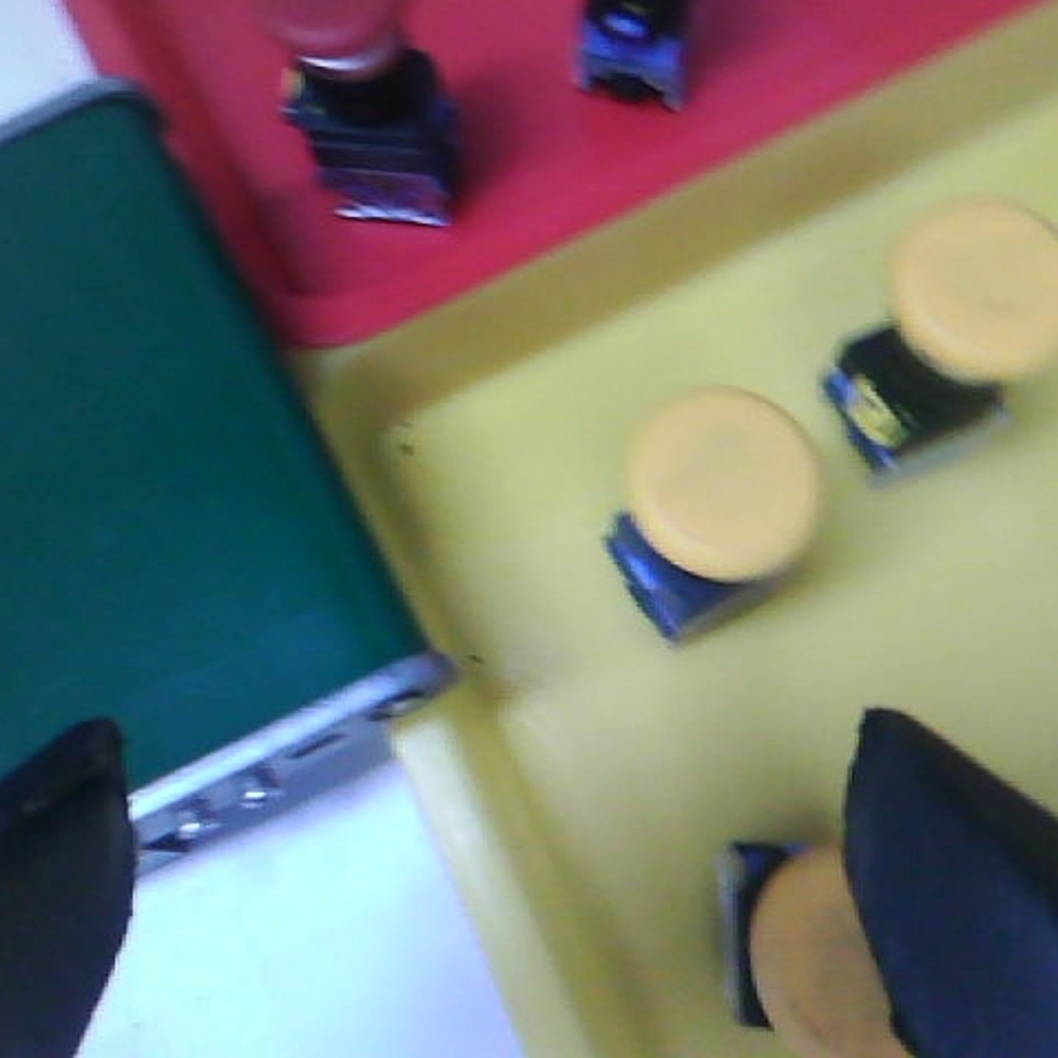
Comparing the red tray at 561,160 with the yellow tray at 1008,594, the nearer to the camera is the yellow tray.
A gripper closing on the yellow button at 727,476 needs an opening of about 3.7 centimetres.
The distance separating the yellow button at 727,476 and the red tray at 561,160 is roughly 14.8 centimetres.
